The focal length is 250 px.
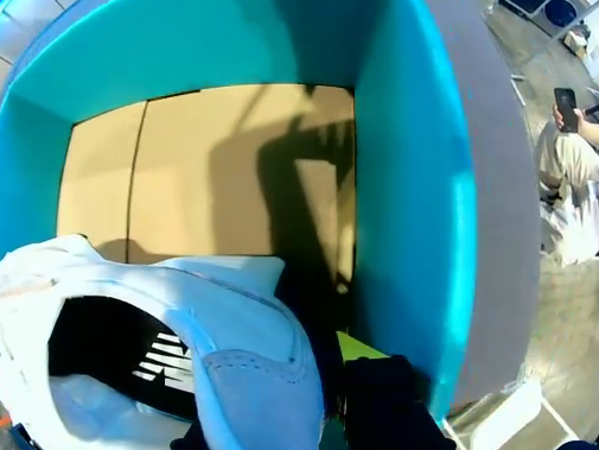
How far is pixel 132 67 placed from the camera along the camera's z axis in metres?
0.154

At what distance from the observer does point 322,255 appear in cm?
19.5

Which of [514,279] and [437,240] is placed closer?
[437,240]

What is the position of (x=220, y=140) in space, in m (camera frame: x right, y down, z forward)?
(-0.071, -0.075, 0.206)

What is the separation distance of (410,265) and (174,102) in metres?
0.253

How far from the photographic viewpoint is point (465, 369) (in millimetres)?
190

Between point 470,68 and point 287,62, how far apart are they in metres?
0.228

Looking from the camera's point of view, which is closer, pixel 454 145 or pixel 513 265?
pixel 454 145

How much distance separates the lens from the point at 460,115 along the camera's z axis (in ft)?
0.200

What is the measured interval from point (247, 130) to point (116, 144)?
15.4cm

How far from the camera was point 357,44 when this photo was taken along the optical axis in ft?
0.486

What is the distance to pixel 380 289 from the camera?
12.9 centimetres

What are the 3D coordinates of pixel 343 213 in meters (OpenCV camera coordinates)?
(0.035, -0.010, 0.198)

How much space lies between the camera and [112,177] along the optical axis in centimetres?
20.7

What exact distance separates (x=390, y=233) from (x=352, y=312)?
9.9cm

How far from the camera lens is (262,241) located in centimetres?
19.6

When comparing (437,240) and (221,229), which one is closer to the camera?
(437,240)
